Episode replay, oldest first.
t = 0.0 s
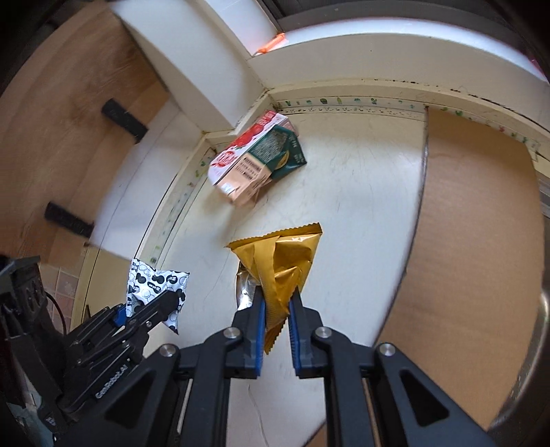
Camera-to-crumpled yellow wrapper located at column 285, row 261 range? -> roughly 11.6 centimeters
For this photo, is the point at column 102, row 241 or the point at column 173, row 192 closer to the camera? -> the point at column 102, row 241
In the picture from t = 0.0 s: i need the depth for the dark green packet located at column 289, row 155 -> roughly 23.4 centimeters
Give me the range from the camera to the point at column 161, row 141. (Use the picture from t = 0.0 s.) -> roughly 28.0 centimeters
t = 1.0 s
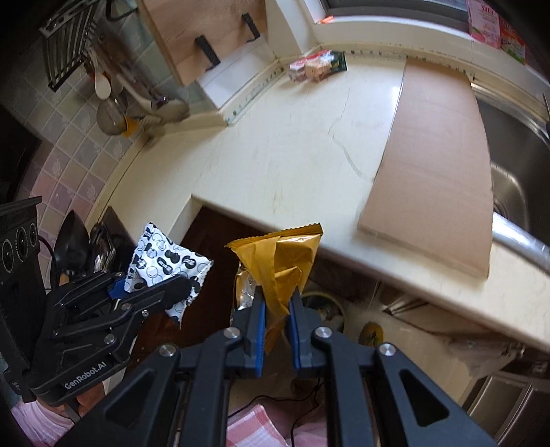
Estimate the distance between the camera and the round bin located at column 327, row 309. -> roughly 81.7 centimeters
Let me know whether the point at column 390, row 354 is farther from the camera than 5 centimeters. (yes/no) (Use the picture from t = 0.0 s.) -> yes
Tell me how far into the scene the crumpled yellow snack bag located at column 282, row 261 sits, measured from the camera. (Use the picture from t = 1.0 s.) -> roughly 11.9 centimeters
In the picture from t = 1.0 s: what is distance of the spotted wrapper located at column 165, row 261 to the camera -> roughly 13.6 centimeters
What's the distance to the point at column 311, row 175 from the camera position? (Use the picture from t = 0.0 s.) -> roughly 23.5 centimeters
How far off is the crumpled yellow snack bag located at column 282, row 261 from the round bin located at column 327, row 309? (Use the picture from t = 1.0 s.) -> roughly 78.4 centimeters
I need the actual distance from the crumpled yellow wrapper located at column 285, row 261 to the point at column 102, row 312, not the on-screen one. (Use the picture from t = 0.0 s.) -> roughly 18.1 centimeters
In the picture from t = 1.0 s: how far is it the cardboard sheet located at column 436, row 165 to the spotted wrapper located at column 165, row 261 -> roughly 30.4 centimeters
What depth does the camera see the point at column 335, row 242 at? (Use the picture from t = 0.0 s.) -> roughly 19.1 centimeters
